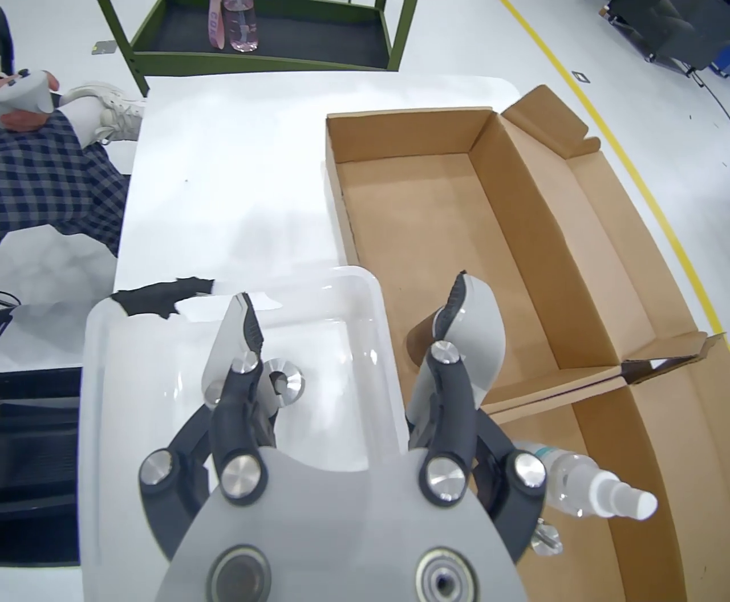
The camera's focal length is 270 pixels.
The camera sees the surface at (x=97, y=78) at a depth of 45.1 inches.
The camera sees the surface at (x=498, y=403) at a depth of 8.1 inches.
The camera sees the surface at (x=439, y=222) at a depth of 13.1 inches.
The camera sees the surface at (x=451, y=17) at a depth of 68.5 inches.
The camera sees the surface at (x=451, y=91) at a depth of 16.8 inches.
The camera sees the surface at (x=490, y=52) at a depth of 64.3 inches.
